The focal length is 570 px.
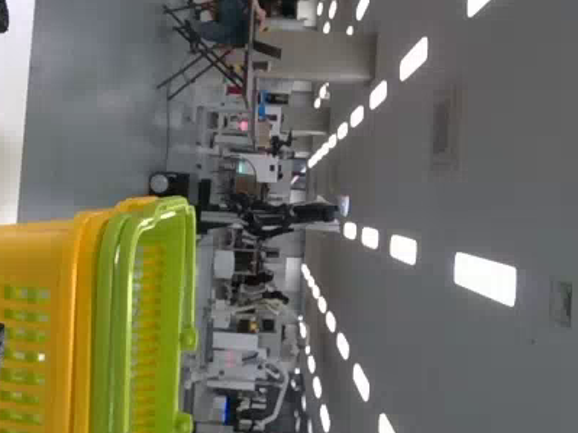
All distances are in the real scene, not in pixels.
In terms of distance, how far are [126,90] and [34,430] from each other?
355.0cm

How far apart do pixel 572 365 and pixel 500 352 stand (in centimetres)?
92.6

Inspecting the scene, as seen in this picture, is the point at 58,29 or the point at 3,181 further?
the point at 58,29

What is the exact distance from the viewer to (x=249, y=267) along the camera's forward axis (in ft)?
29.484

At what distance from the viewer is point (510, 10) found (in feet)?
14.275

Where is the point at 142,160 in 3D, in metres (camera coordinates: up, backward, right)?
(0.424, -4.177, -1.099)

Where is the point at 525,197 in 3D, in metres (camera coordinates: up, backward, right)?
(0.135, -4.008, 1.588)

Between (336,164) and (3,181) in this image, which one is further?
(336,164)

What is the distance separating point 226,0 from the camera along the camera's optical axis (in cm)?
450.4

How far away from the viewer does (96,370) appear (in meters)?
0.308

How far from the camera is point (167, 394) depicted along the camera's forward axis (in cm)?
55.3

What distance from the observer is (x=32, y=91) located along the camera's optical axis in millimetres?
2208

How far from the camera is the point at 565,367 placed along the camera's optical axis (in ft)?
11.283

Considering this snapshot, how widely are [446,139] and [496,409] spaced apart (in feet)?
8.122

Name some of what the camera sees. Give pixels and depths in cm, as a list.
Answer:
- basket (34, 329): 31.7 cm

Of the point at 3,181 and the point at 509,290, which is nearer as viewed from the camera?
the point at 3,181

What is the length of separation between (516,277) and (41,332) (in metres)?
4.154

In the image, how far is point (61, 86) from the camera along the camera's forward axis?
8.274ft
